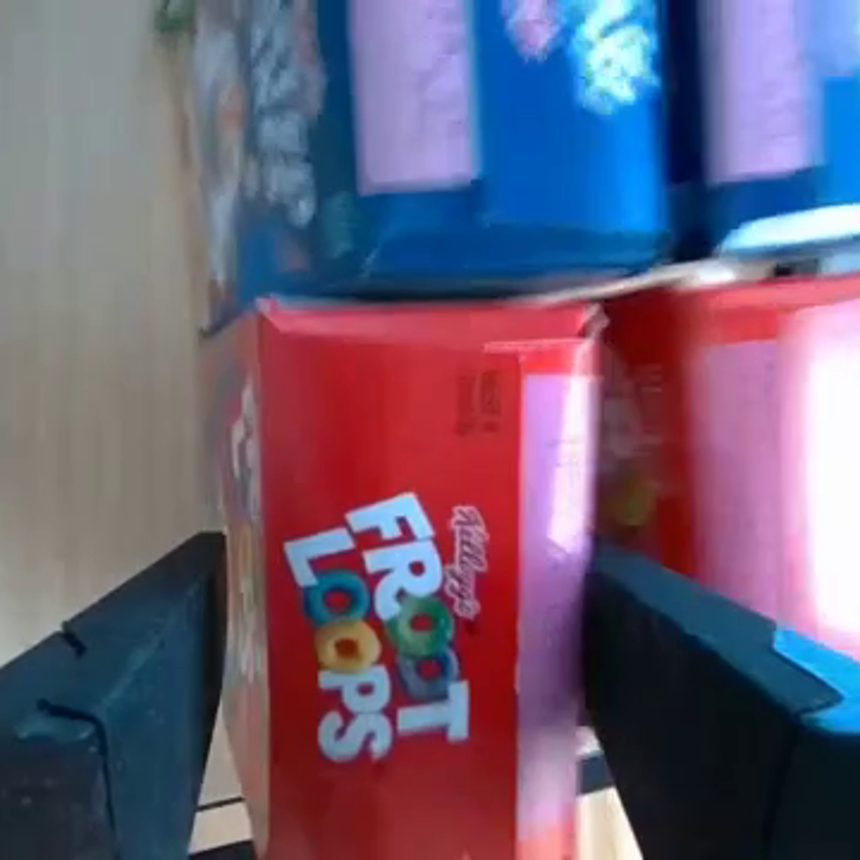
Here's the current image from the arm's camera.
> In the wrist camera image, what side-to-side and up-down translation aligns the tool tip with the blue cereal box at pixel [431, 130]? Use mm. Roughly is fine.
0 right, 57 up
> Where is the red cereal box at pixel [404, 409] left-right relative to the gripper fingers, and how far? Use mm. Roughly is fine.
3 left
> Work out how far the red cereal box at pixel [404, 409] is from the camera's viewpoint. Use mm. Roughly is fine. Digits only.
84
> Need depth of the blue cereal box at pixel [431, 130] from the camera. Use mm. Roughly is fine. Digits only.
86
